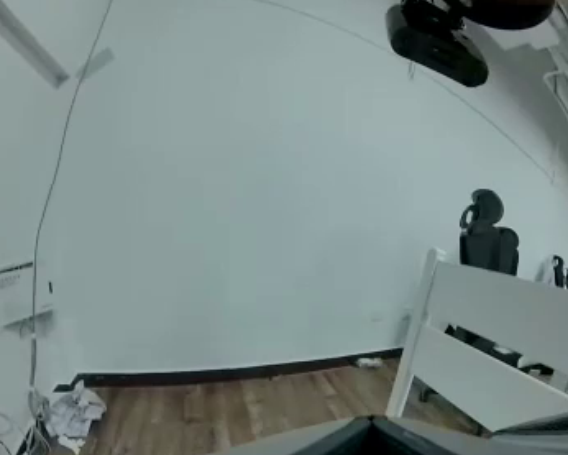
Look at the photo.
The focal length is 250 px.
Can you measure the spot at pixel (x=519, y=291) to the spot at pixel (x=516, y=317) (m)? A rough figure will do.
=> 0.03 meters.
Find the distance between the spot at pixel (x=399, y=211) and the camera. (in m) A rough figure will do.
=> 1.38 meters.
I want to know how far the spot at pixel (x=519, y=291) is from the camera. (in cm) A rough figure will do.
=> 21 centimeters.
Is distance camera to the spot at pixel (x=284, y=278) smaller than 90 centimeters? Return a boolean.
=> False
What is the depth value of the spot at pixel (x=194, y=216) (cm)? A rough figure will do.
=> 115 centimeters.
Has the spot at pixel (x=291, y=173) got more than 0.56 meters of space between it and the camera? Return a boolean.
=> True
